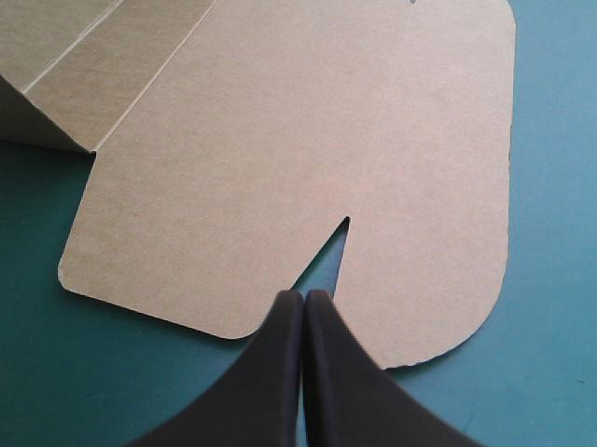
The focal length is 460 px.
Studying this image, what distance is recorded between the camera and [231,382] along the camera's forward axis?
7.7 cm

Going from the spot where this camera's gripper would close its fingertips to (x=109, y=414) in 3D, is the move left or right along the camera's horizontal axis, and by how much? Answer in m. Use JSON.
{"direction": "left", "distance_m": 0.093}

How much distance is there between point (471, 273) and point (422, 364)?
0.07 metres

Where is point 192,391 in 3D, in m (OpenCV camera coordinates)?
(-0.053, 0.096, 0.235)

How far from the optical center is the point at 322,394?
0.242 feet

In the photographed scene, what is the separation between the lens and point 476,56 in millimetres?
415

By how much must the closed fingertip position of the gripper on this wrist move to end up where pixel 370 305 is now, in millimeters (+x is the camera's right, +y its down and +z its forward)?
(41, 28, 143)

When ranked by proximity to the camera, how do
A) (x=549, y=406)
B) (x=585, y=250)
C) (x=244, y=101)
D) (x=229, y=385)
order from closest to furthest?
(x=229, y=385), (x=549, y=406), (x=585, y=250), (x=244, y=101)

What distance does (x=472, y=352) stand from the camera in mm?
251

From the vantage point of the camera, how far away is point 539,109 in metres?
0.37

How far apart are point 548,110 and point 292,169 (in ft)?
0.71

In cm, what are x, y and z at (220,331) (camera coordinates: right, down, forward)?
(-4.2, 7.1, 25.3)

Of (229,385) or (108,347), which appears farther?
(108,347)

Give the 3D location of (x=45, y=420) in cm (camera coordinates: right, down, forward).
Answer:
(-12.2, 10.6, 22.5)

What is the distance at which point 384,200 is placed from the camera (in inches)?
12.27

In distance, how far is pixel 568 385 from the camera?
24.2 cm

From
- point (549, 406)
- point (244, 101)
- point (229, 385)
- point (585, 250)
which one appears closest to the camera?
point (229, 385)

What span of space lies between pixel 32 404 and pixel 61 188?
0.453ft

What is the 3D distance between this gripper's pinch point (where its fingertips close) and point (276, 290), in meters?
0.15

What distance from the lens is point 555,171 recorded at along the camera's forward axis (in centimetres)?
33.3

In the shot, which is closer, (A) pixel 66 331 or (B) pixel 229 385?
(B) pixel 229 385

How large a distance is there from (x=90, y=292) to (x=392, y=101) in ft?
0.86

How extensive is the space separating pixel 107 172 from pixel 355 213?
6.75 inches

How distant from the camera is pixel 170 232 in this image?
290 millimetres

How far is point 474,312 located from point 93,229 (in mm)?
234

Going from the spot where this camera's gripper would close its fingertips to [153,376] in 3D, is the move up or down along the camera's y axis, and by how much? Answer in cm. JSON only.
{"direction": "down", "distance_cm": 5.8}
